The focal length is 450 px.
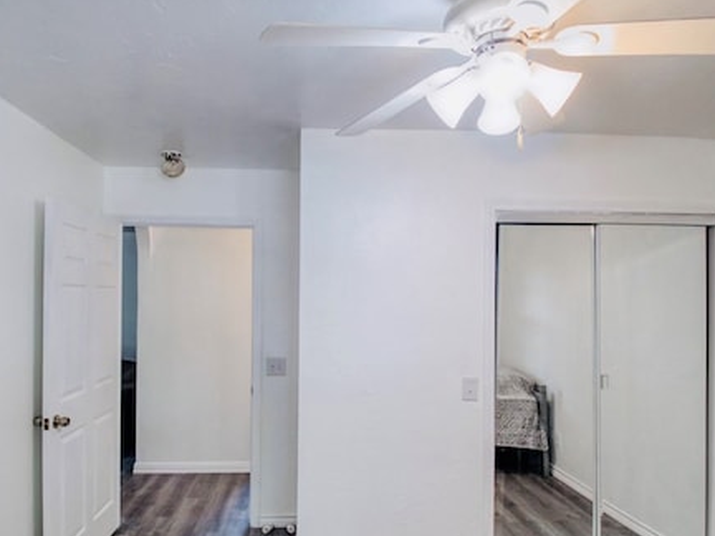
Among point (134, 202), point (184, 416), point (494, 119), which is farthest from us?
point (184, 416)

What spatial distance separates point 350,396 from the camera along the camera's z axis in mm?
2234

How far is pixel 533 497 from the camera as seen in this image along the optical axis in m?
2.41

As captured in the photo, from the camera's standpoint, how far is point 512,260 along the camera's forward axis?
7.91 feet

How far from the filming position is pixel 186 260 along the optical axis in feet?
12.4

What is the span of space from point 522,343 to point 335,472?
3.82 feet

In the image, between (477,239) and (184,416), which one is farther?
(184,416)

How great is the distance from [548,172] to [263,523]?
8.83 feet

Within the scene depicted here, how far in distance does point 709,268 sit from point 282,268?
2363 mm

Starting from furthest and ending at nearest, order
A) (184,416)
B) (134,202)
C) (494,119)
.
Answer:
(184,416)
(134,202)
(494,119)

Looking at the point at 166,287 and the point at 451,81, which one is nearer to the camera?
the point at 451,81

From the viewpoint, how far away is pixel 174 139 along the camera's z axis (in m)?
2.38

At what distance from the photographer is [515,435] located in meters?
2.40

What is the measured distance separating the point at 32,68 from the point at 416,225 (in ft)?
5.62

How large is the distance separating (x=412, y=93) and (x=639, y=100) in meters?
1.27

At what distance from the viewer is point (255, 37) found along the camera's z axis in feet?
4.78

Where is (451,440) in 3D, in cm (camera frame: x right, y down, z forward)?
(46, 87, 227)

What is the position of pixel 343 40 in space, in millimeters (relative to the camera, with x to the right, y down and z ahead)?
(-37, -498, 1040)

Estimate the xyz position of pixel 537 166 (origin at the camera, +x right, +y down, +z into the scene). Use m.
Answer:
(0.88, -0.50, 2.42)

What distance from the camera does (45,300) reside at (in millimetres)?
1978

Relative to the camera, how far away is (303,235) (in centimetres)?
225

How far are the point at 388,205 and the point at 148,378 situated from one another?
2.68 m

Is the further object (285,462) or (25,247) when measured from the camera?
(285,462)
